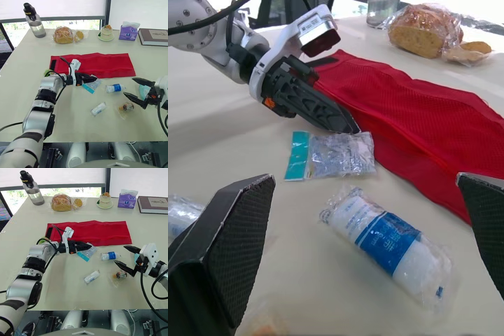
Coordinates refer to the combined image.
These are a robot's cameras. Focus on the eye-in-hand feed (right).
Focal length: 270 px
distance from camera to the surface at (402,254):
18.3 centimetres
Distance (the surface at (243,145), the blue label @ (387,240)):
20.2 centimetres
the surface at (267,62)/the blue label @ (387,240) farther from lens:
The surface at (267,62)
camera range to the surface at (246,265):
7.4 centimetres
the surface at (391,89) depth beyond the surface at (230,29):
11.0 centimetres
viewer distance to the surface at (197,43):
28.4 centimetres
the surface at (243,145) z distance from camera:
31.1 centimetres
